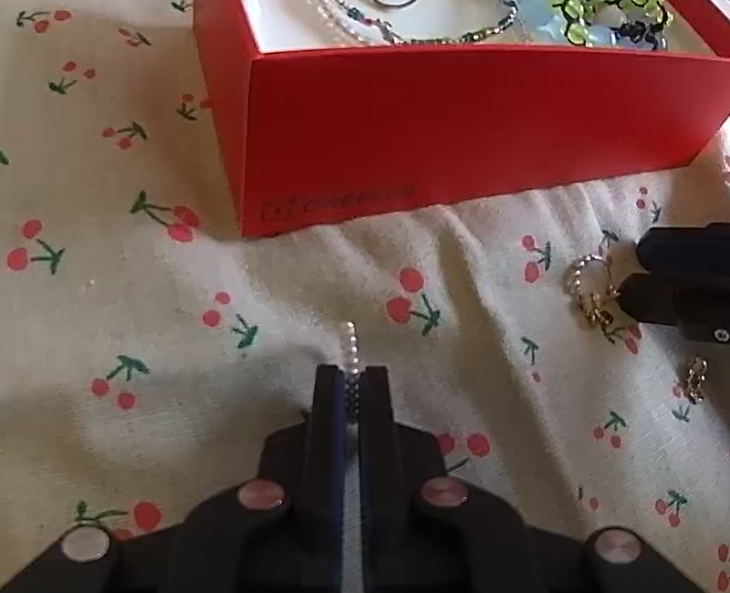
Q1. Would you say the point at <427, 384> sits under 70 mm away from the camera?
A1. No

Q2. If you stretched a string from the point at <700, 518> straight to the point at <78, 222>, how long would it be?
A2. About 184 mm

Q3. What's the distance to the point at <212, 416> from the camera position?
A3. About 117 mm

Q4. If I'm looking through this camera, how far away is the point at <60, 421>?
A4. About 105 mm

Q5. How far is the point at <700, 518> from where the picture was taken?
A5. About 131 mm

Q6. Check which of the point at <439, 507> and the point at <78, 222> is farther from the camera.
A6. The point at <78, 222>

